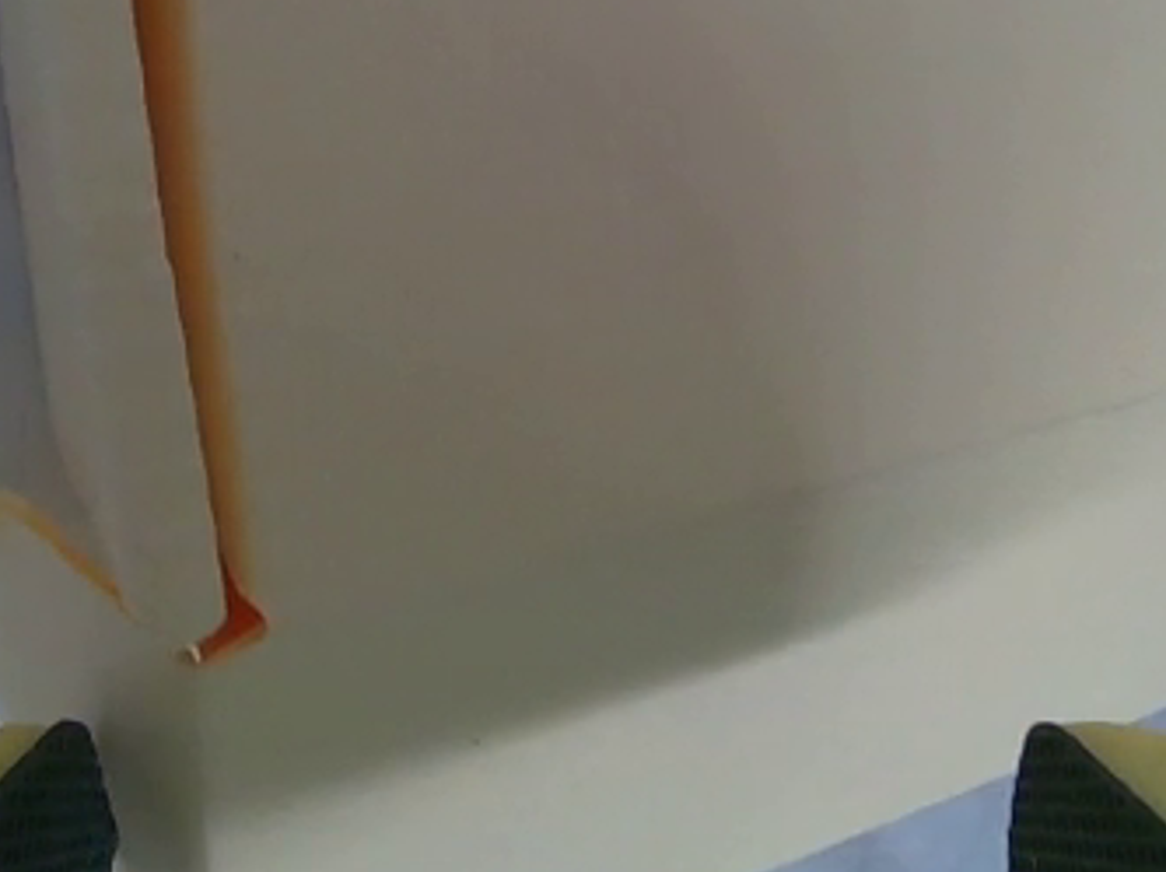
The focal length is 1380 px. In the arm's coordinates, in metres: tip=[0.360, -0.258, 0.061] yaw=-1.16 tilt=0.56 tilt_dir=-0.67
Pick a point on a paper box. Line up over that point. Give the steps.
Paper box: at (845, 64)
Where the gripper would land: (511, 753)
Error right in the image ≈ 0.027 m
Error up in the image ≈ 0.048 m
Image right, in the arm's axes = (cos(yaw), sin(yaw)) = (cos(-1.16), sin(-1.16)) = (0.399, -0.917)
Image up, in the arm's axes = (-sin(yaw), cos(yaw)) = (0.917, 0.399)
Move = error right × image right + error up × image up = 0.027 × (0.399, -0.917) + 0.048 × (0.917, 0.399) = (0.055, -0.006) m
Target = tip + move = (0.360, -0.258) + (0.055, -0.006) = (0.415, -0.264) m
Length of the move = √(0.055² + (-0.006)²) = 0.055 m
Lined up to begin with (within 0.02 m)? 0.055 ≥ 0.02, so no
